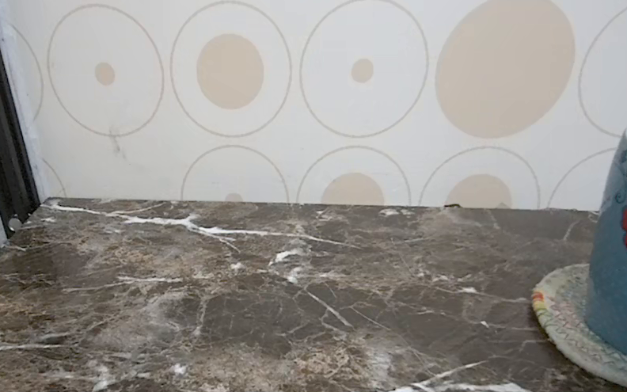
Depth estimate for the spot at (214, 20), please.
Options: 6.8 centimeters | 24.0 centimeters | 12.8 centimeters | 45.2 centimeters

45.2 centimeters

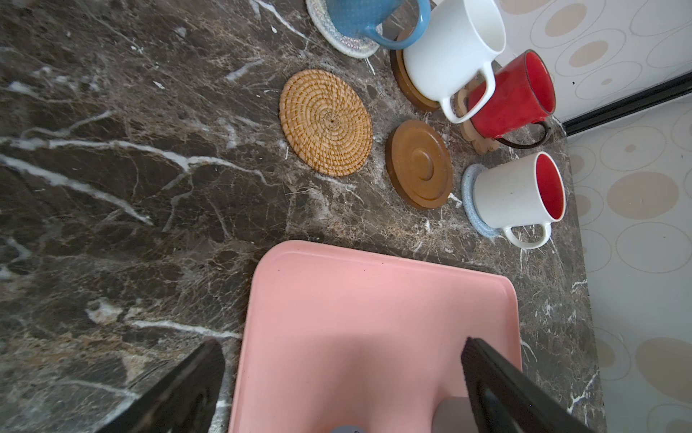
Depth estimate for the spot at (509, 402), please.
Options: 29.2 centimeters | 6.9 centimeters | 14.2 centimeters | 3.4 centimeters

6.9 centimeters

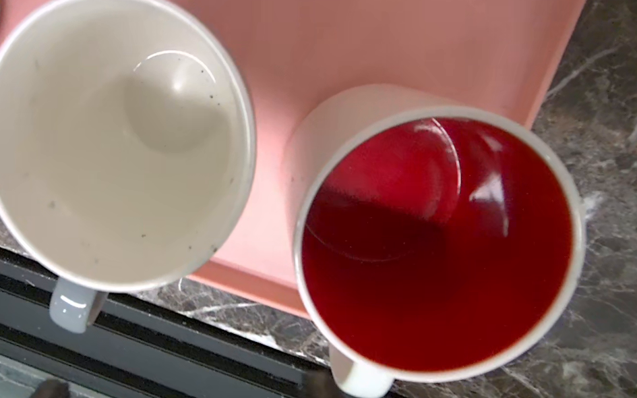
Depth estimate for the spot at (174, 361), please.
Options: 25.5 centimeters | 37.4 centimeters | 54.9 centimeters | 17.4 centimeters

25.5 centimeters

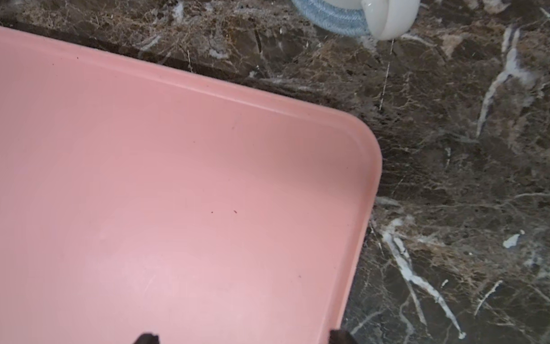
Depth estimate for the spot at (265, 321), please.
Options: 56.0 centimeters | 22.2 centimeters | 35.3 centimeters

22.2 centimeters

